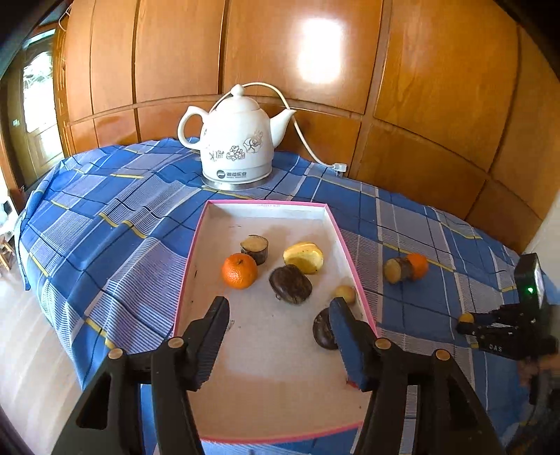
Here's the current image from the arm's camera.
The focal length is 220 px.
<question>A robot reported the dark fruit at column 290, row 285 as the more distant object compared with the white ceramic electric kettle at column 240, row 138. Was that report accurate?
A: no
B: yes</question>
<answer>A</answer>
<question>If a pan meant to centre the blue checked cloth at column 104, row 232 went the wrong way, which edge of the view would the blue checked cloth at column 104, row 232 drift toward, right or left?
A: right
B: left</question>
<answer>B</answer>
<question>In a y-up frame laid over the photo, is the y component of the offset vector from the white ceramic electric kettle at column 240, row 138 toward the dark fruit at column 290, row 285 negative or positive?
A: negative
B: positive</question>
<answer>A</answer>
